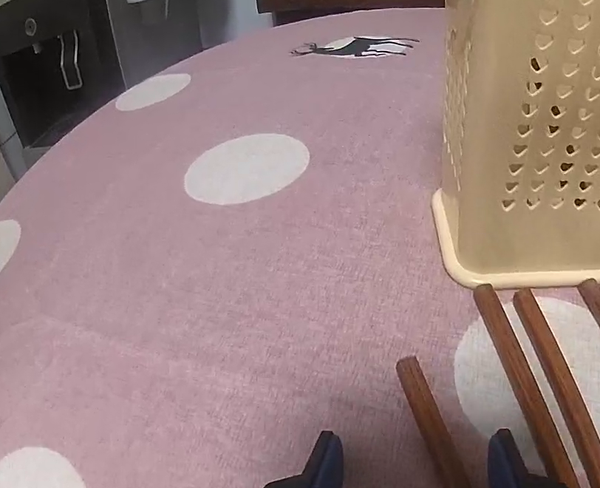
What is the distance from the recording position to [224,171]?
0.247 m

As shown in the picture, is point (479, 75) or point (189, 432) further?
point (189, 432)

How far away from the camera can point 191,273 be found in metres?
0.191

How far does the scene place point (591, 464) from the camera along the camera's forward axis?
3.83 inches

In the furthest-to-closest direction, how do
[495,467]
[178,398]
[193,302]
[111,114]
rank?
[111,114] → [193,302] → [178,398] → [495,467]

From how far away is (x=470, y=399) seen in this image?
12.6 centimetres

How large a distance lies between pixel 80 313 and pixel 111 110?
0.242 m

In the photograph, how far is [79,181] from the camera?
281 millimetres

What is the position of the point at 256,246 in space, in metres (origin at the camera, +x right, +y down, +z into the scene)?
(-0.019, 0.001, 0.195)

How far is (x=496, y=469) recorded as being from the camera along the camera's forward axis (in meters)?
0.092

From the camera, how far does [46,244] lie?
0.772ft

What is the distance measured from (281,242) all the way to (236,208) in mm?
38

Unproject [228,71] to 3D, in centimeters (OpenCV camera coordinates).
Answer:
(-6.8, -15.1, 37.6)

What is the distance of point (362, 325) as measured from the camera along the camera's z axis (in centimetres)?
15.5

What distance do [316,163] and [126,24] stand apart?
1.992 feet

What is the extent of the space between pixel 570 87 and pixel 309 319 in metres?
0.114

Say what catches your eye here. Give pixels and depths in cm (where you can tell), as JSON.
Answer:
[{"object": "water dispenser", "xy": [39, 38]}, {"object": "pink dotted tablecloth", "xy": [239, 304], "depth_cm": 17.3}]

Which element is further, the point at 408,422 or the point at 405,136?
the point at 405,136
